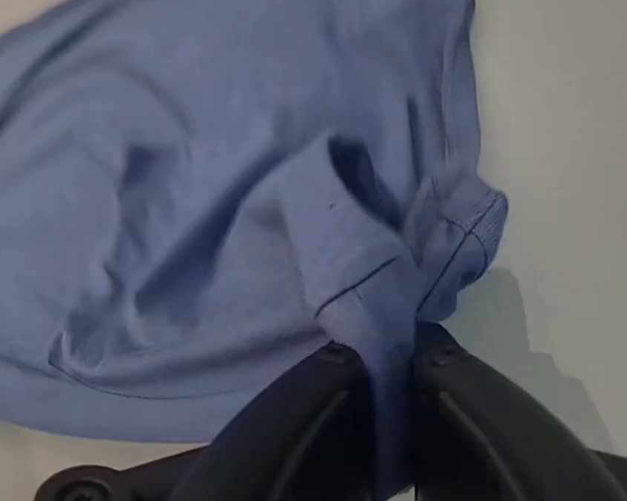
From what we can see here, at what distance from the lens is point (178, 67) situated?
293mm

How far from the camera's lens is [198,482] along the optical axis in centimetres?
6.4

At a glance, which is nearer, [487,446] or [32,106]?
[487,446]

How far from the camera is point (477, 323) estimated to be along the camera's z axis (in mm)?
180

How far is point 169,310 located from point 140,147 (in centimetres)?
11.2

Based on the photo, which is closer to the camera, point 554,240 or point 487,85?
point 554,240

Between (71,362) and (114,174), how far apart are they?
11.8 cm

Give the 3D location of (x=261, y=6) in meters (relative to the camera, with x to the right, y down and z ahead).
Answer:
(-0.047, -0.188, 0.293)

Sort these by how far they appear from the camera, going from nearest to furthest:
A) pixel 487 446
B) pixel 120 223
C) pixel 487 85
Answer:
pixel 487 446 → pixel 487 85 → pixel 120 223

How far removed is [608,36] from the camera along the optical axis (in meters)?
0.201

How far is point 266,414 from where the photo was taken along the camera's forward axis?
8.2 cm

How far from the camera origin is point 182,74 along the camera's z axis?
0.288 meters

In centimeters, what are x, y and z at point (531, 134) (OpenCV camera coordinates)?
(11.6, -5.9, 19.9)

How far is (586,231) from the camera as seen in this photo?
175mm

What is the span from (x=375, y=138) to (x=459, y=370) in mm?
157

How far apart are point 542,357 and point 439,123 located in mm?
133

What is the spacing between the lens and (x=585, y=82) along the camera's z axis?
0.197 m

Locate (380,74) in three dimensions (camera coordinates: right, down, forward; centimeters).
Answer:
(3.9, -10.6, 23.7)

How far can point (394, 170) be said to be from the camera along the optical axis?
0.207m

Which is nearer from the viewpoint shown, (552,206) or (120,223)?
(552,206)

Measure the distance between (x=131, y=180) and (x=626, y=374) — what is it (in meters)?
0.287

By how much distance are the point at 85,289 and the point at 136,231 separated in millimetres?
46

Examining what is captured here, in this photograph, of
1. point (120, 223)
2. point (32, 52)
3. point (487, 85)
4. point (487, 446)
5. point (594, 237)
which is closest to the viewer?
point (487, 446)
